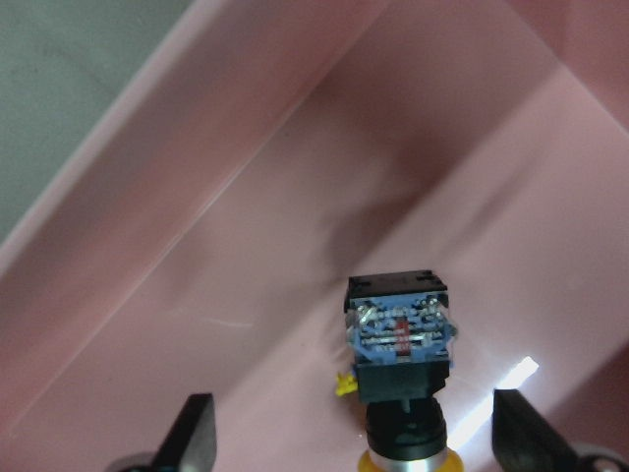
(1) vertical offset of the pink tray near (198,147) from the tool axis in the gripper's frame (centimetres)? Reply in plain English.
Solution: 8.5 centimeters up in the tool frame.
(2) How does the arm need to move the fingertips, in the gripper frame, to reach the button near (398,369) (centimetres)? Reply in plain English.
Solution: It needs 1.6 centimeters right, 1.4 centimeters up and 0.6 centimeters back.
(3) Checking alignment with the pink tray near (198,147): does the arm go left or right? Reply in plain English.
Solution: Left, no doubt.
